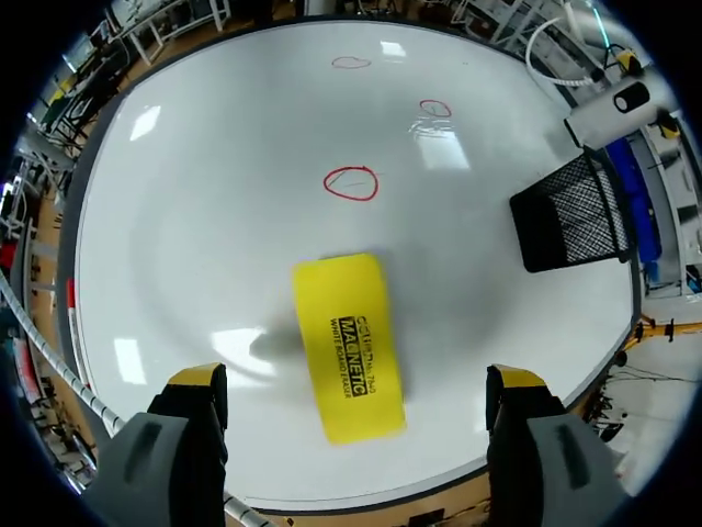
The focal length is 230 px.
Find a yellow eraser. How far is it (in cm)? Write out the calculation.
Location: (342, 304)
Opposite edges: (307, 355), (392, 341)
Size in pixels = sqrt((392 - 307)^2 + (355 - 341)^2) = 86 px
Physical size: about 4.6 cm
Depth = focal length * physical size / size in pixels = 230 * 4.6 / 86 = 12.3 cm
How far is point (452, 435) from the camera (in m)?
0.138
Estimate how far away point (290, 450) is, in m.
0.126
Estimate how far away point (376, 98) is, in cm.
17.3
